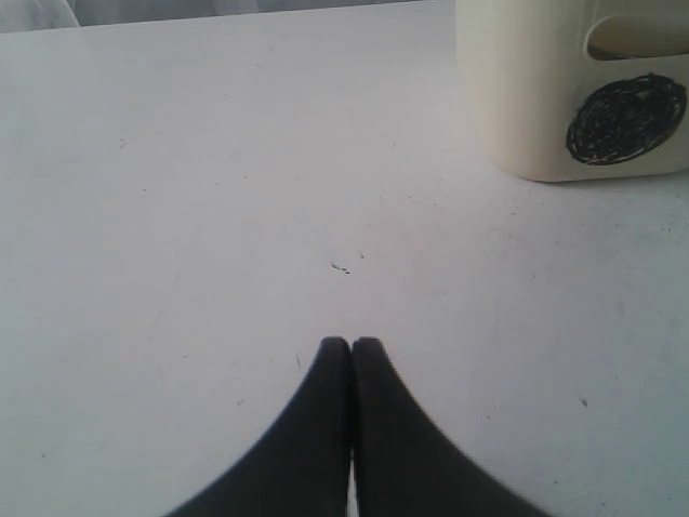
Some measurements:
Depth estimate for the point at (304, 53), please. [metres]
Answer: 0.553 m
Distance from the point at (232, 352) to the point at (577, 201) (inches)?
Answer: 9.4 in
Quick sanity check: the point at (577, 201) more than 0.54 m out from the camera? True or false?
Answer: false
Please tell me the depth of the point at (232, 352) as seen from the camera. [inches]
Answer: 11.2 in
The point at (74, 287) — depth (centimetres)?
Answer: 33.1 cm
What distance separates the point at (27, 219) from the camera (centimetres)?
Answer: 38.8 cm
